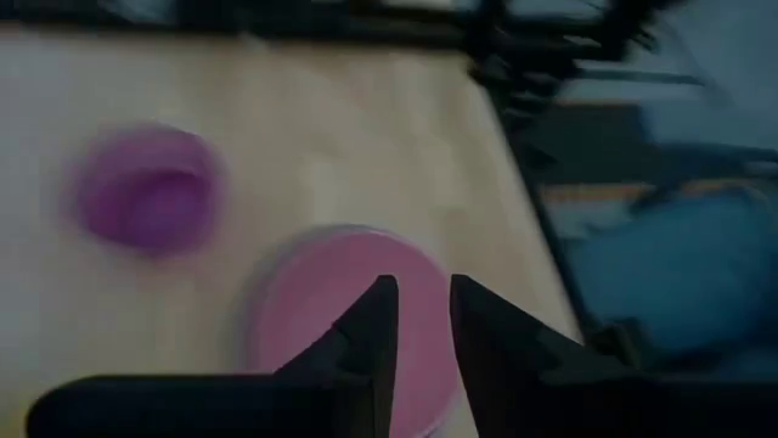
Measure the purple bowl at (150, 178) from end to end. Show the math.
Actual span ≈ 10.8 cm
Edge pixels: (132, 247), (171, 128)
Apparent span = sqrt((171 - 132)^2 + (247 - 128)^2) = 125 px
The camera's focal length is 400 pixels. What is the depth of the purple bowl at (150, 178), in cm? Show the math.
Depth = focal length * actual span / apparent span = 400 * 10.8 / 125 = 34.6 cm
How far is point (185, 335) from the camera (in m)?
0.314
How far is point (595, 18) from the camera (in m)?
0.644
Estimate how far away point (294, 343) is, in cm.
26.7
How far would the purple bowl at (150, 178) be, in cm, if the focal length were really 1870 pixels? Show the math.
Depth = focal length * actual span / apparent span = 1870 * 10.8 / 125 = 161.6 cm
